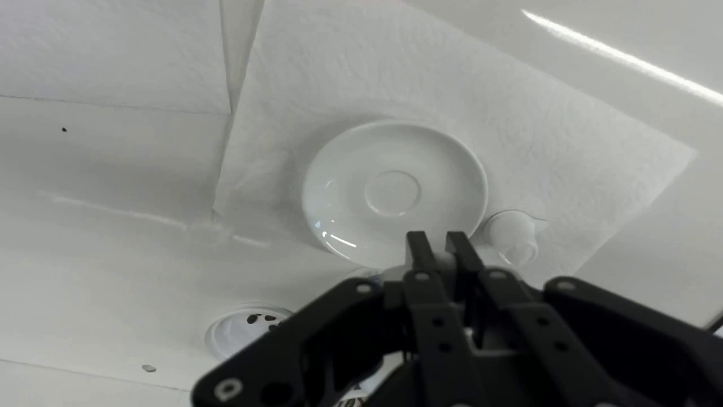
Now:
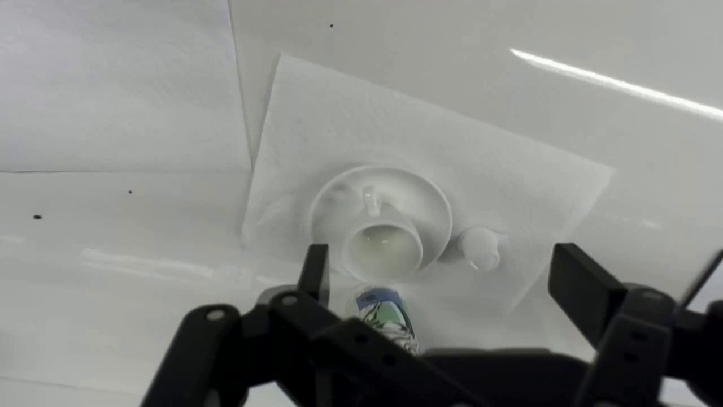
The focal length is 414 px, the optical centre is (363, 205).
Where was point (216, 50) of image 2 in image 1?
out of view
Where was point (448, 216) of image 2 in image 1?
[484, 193]
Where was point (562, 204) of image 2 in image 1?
[623, 190]
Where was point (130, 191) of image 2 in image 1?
[63, 128]
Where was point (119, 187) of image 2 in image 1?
[48, 123]
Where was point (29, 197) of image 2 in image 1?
out of view
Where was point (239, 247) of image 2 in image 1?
[210, 214]
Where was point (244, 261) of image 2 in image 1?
[216, 231]
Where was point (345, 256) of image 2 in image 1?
[345, 235]
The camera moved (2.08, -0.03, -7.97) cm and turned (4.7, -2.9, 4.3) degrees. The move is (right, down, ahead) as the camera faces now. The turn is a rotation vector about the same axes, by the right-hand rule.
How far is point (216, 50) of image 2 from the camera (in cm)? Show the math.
Same point in image 1: out of view, so can't triangulate
Estimated depth ≈ 29.2 cm
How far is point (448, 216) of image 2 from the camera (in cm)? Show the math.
Same point in image 1: (484, 193)
Lens distortion: small
With the camera's turn undone = (484, 193) rotated by (-4.7, 2.9, -4.3) degrees = (507, 217)
Parallax in x = 507 - 448 = 59 px
Pixels from centre = 507 - 363 = 144 px
Depth = (focal length · move right - pixels from centre · move ahead) / parallax = (414 · 2.08 - 144 · (-7.97)) / 59 = (861.12 - (-1147.68)) / 59 = 2008.8 / 59 = 34.0 cm
